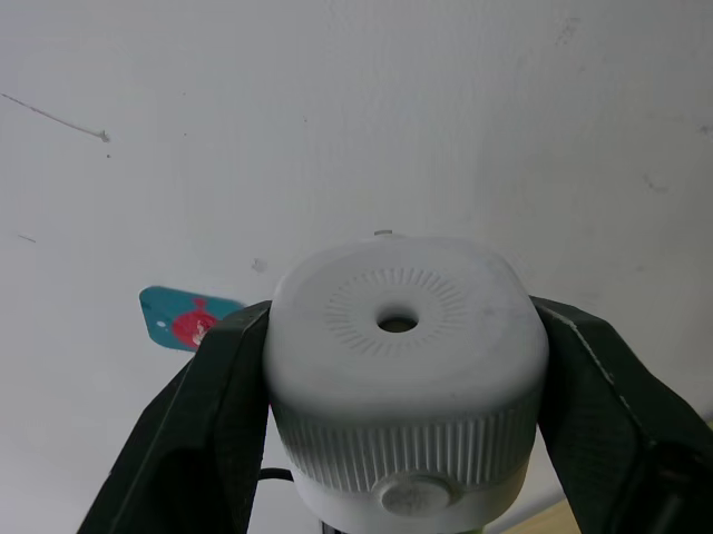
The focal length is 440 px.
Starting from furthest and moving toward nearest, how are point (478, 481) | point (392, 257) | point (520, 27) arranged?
point (520, 27)
point (392, 257)
point (478, 481)

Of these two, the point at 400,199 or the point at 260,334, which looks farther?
the point at 400,199

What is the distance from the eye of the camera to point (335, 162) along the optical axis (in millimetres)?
273

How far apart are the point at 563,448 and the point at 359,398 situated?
3.8cm

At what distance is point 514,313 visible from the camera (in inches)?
3.22

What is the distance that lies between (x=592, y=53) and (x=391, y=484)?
242mm

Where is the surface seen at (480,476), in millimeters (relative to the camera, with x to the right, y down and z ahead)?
(22, 36, 76)

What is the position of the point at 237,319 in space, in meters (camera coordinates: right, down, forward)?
(-0.023, 0.010, 0.085)

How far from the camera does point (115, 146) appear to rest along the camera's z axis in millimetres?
276

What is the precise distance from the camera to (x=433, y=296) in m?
0.088

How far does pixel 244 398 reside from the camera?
0.073 m

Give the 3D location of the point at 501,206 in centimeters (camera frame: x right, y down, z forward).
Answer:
(9.3, -3.9, 27.8)

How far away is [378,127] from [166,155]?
0.446ft

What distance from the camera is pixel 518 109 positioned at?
0.247m

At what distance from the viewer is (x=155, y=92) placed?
0.254m

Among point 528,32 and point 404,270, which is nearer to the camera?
point 404,270

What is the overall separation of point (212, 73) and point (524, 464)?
0.249 metres

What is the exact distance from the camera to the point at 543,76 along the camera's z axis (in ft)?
0.772

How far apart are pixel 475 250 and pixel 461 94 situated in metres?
0.176

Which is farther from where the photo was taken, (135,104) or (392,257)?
(135,104)

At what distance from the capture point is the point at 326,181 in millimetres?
281

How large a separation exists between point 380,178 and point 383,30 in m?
0.084

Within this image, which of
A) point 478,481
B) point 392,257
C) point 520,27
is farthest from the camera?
point 520,27
